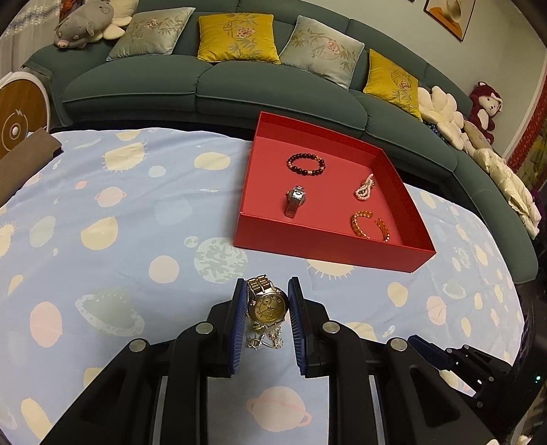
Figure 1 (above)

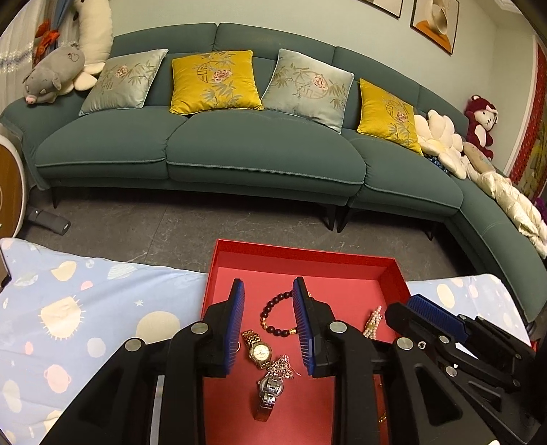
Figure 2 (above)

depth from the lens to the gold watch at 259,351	19.1cm.
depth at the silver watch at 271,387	16.0cm.
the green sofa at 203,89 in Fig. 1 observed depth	70.0cm.
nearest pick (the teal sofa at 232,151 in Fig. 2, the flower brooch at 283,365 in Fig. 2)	The flower brooch.
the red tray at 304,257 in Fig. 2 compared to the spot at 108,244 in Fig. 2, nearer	The red tray at 304,257 in Fig. 2.
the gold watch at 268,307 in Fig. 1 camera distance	11.3cm.
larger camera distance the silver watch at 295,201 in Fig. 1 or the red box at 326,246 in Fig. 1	The silver watch.
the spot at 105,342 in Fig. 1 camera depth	12.4cm.
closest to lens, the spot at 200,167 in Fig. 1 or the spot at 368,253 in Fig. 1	The spot at 368,253 in Fig. 1.
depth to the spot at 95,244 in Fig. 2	68.3cm.
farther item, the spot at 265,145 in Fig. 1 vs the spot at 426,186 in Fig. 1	The spot at 426,186 in Fig. 1.
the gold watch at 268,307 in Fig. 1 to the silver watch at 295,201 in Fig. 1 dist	16.3cm.
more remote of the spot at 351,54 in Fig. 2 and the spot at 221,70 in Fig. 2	The spot at 351,54 in Fig. 2.
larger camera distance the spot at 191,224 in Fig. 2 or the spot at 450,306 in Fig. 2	The spot at 191,224 in Fig. 2.
